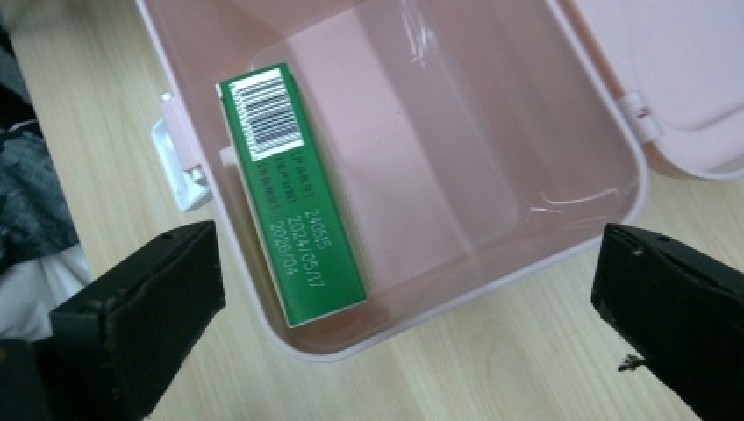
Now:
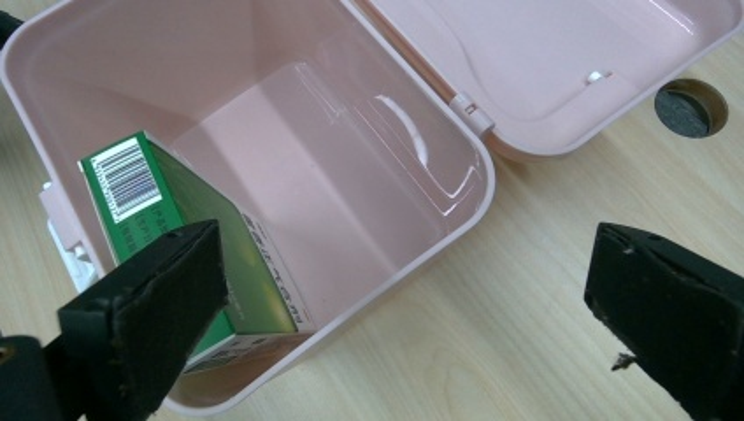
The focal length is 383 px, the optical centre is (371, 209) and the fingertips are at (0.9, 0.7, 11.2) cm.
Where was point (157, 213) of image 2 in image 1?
[297, 159]
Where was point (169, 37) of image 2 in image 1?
out of view
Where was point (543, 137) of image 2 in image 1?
[693, 152]
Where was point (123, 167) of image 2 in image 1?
[265, 100]
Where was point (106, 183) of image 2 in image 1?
[245, 115]
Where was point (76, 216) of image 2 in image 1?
[195, 137]
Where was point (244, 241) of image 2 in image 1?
[334, 184]
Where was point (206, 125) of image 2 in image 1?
[292, 43]
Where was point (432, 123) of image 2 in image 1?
[582, 111]
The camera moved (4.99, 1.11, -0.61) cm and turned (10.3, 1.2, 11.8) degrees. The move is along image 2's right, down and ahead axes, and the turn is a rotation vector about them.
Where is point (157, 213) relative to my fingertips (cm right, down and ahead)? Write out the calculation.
Match in image 1: (297, 159)
Lens distortion: small
Corrected for the turn = (297, 159) rotated by (-10.3, -1.2, -11.8) degrees = (287, 245)
Parallax in x = 287 − 157 = 130 px
Pixels from centre = 287 − 371 = -84 px
Depth = (focal length × move right − pixels from centre × move ahead) / parallax = (383 × 4.99 − (-84) × (-0.61)) / 130 = (1911.17 − 51.24) / 130 = 1859.93 / 130 = 14.3 cm
Right of the camera = (x − centre x) × depth / focal length = (157 − 371) × 14.3 / 383 = -8.0 cm
Down from the camera = (y − centre y) × depth / focal length = (213 − 209) × 14.3 / 383 = 0.1 cm
From the fingertips = (right, down, depth) − fingertips = (-8.0, 0.1, 14.3) − (0.9, 0.7, 11.2) = (-8.9, -0.6, 3.1) cm
Between the fingers? no
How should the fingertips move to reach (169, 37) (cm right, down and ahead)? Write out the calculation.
Match in image 1: out of view, so can't triangulate
Depth by eye ≈ 23.9 cm
Right of the camera ≈ -12.8 cm
Down from the camera ≈ -10.9 cm
From the fingertips = (right, down, depth) − fingertips = (-12.8, -10.9, 23.9) − (0.9, 0.7, 11.2) = (-13.7, -11.6, 12.7) cm
Between the fingers? no
